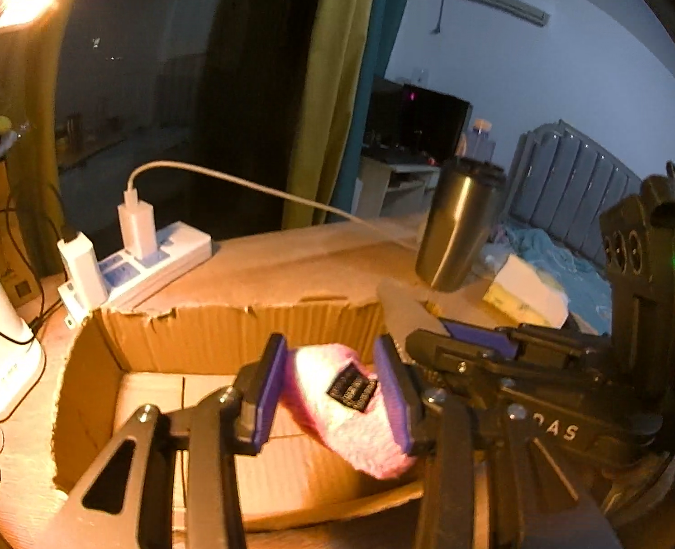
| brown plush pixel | no brown plush visible |
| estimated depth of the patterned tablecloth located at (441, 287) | no patterned tablecloth visible |
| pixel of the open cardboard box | (221, 329) |
